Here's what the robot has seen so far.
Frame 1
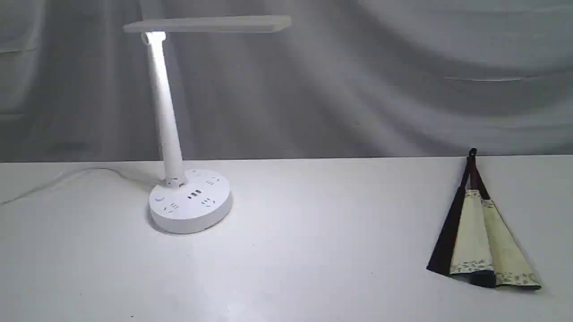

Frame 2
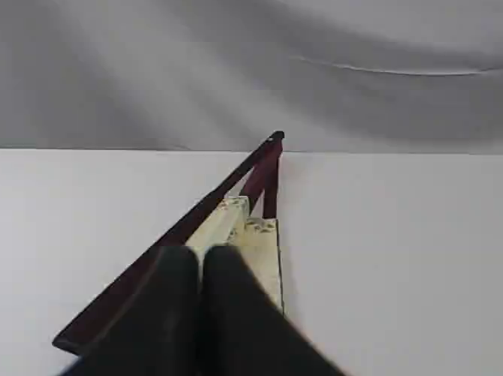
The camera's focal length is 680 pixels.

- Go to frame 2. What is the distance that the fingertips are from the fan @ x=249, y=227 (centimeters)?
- about 44.0 cm
